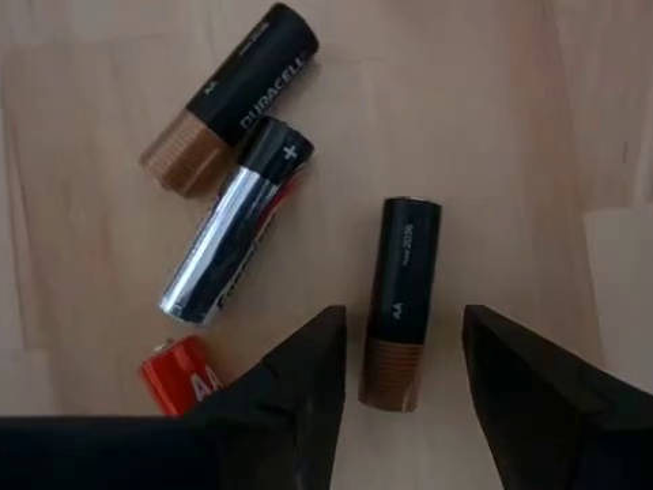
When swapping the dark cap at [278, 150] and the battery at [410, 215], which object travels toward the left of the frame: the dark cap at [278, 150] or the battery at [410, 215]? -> The battery
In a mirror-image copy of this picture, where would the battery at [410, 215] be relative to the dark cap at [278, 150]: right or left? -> Left
